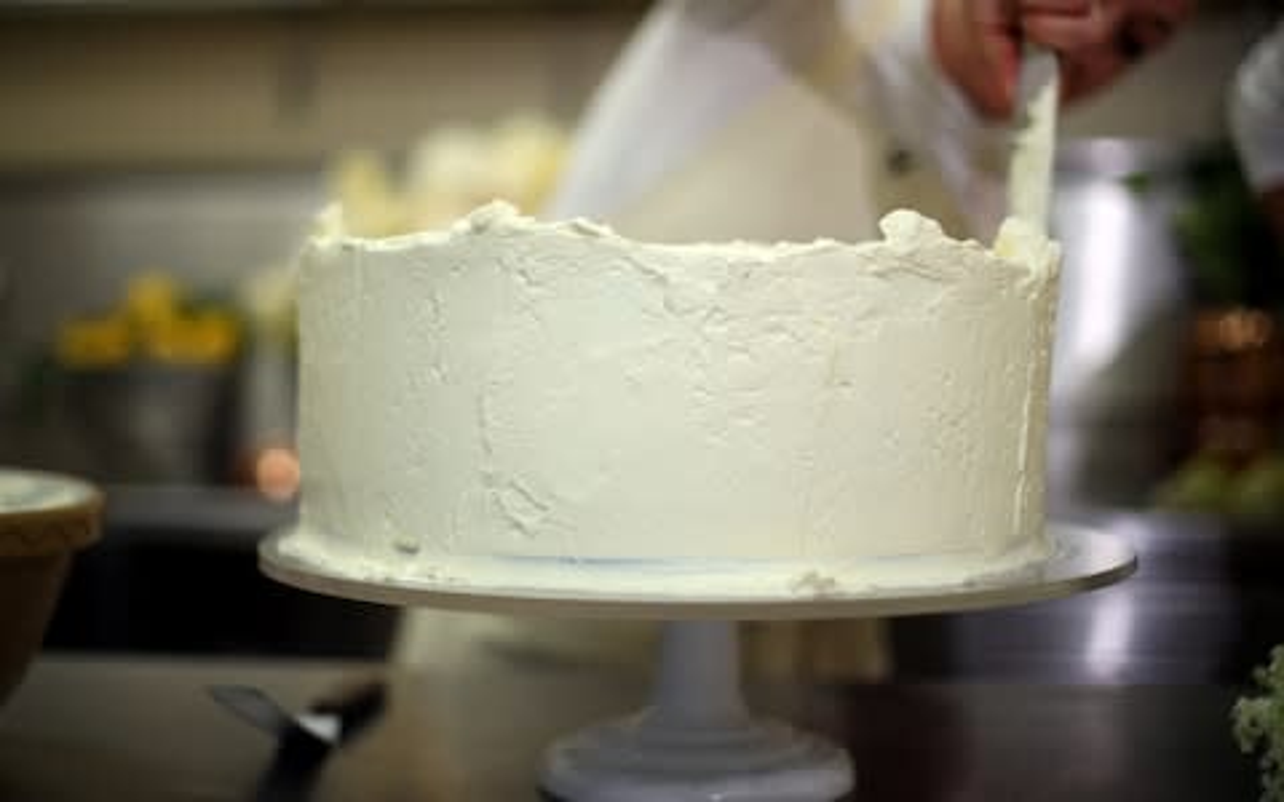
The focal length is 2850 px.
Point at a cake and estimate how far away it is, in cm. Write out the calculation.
Position in the image: (672, 407)
Opposite edges: (303, 407), (1047, 407)
Span in pixels = 1047 − 303 = 744 px
True span ≈ 26.8 cm
Distance = focal length × true span / span in pixels = 2850 × 26.8 / 744 = 102.7 cm
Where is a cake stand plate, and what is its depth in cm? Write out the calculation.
Position in the image: (750, 605)
Opposite edges: (268, 573), (1135, 565)
Span in pixels = √((1135 − 268)² + (573 − 565)²) = 867 px
True span ≈ 30.7 cm
Distance = focal length × true span / span in pixels = 2850 × 30.7 / 867 = 100.9 cm
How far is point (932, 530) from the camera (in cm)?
103.2
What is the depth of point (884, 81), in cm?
131.6
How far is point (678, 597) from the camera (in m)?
0.98
